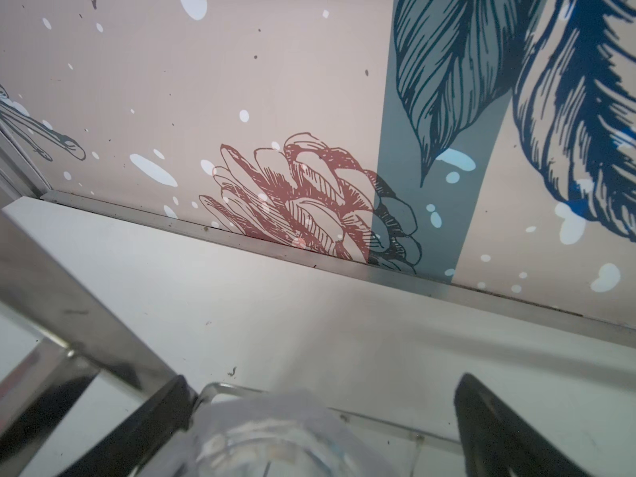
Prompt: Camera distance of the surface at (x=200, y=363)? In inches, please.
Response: Approximately 8.7 inches.

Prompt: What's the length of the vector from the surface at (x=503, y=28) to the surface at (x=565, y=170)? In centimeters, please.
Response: Approximately 10.4 centimeters.

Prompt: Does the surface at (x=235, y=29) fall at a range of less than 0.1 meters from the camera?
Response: No.

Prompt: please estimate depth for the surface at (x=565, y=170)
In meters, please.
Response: Approximately 0.188 meters.

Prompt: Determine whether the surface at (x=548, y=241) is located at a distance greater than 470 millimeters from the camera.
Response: No.

